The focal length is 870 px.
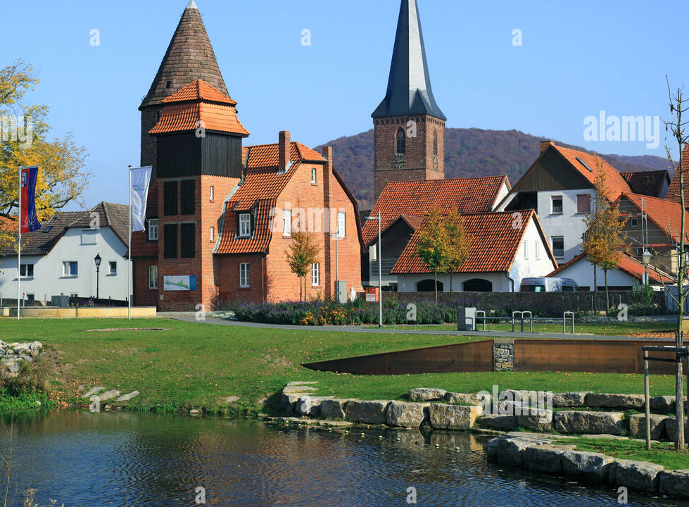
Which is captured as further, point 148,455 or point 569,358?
point 569,358

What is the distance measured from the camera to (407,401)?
21491mm

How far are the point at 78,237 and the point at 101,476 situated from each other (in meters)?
55.8

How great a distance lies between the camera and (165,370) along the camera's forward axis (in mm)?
27307

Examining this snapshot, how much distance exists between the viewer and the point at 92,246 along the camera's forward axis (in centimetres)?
6789

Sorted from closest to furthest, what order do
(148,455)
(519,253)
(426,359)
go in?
(148,455), (426,359), (519,253)

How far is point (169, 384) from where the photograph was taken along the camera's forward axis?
25919 millimetres

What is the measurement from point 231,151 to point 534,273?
24453mm

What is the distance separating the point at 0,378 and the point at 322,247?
4033 centimetres

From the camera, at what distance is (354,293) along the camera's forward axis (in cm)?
6037

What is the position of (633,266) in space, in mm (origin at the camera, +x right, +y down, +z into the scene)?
(20298, 917, 62158)

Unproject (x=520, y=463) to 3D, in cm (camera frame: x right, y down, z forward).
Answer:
(331, 395, 1652)

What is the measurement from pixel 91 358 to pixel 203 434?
9.40 metres

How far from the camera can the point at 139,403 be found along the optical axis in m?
24.7

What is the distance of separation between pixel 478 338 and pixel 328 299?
1875 centimetres

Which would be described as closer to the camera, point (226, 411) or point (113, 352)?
point (226, 411)

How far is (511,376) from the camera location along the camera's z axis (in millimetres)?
22974

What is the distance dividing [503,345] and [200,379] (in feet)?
29.8

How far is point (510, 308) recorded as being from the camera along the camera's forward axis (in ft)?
169

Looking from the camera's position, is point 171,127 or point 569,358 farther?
point 171,127

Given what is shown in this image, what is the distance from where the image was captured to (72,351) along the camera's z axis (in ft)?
93.7

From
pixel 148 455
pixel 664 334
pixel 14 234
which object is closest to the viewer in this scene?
pixel 148 455

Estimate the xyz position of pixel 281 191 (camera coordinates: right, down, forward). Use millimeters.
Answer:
(-4278, -4251, 59186)
